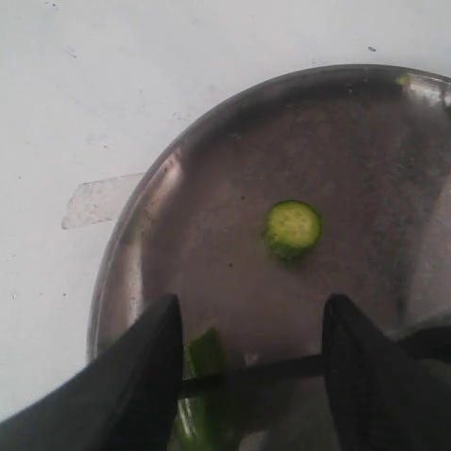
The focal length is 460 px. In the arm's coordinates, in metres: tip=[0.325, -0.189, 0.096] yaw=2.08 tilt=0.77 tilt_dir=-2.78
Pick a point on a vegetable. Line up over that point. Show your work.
Vegetable: at (200, 419)
Spot straight below the gripper: (225, 354)
Offset right in the image ≈ -0.009 m
Offset up in the image ≈ -0.024 m
Image right, in the arm's axes = (cos(yaw), sin(yaw)) = (cos(2.08), sin(2.08)) = (-0.487, 0.873)
Image up, in the arm's axes = (-sin(yaw), cos(yaw)) = (-0.873, -0.487)
Move = offset right · image right + offset up · image up = -0.009 · (-0.487, 0.873) + (-0.024) · (-0.873, -0.487) = (0.025, 0.004) m
New position = tip + move = (0.325, -0.189) + (0.025, 0.004) = (0.350, -0.185) m
Length of the move = √(0.025² + 0.004²) = 0.025 m
Lined up before moving (within 0.02 m)? 0.025 ≥ 0.02, so no
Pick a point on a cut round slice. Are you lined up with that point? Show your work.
Cut round slice: at (292, 227)
Spot straight below the gripper: (225, 354)
Offset right in the image ≈ 0.027 m
Offset up in the image ≈ 0.050 m
Image right, in the arm's axes = (cos(yaw), sin(yaw)) = (cos(2.08), sin(2.08)) = (-0.487, 0.873)
Image up, in the arm's axes = (-sin(yaw), cos(yaw)) = (-0.873, -0.487)
Move = offset right · image right + offset up · image up = 0.027 · (-0.487, 0.873) + 0.050 · (-0.873, -0.487) = (-0.057, -0.001) m
New position = tip + move = (0.325, -0.189) + (-0.057, -0.001) = (0.268, -0.190) m
Length of the move = √((-0.057)² + (-0.001)²) = 0.057 m
Lined up (within 0.02 m)? 0.057 ≥ 0.02, so no
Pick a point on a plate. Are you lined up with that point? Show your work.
Plate: at (437, 217)
Spot straight below the gripper: (225, 354)
Offset right in the image ≈ 0.101 m
Offset up in the image ≈ 0.065 m
Image right, in the arm's axes = (cos(yaw), sin(yaw)) = (cos(2.08), sin(2.08)) = (-0.487, 0.873)
Image up, in the arm's axes = (-sin(yaw), cos(yaw)) = (-0.873, -0.487)
Move = offset right · image right + offset up · image up = 0.101 · (-0.487, 0.873) + 0.065 · (-0.873, -0.487) = (-0.106, 0.057) m
New position = tip + move = (0.325, -0.189) + (-0.106, 0.057) = (0.219, -0.132) m
Length of the move = √((-0.106)² + 0.057²) = 0.120 m
Lined up (within 0.02 m)? 0.120 ≥ 0.02, so no
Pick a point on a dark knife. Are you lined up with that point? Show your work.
Dark knife: at (277, 373)
Spot straight below the gripper: (225, 354)
Offset right in the image ≈ 0.021 m
Offset up in the image ≈ -0.007 m
Image right, in the arm's axes = (cos(yaw), sin(yaw)) = (cos(2.08), sin(2.08)) = (-0.487, 0.873)
Image up, in the arm's axes = (-sin(yaw), cos(yaw)) = (-0.873, -0.487)
Move = offset right · image right + offset up · image up = 0.021 · (-0.487, 0.873) + (-0.007) · (-0.873, -0.487) = (-0.004, 0.022) m
New position = tip + move = (0.325, -0.189) + (-0.004, 0.022) = (0.321, -0.167) m
Length of the move = √((-0.004)² + 0.022²) = 0.022 m
Lined up (within 0.02 m)? 0.022 ≥ 0.02, so no
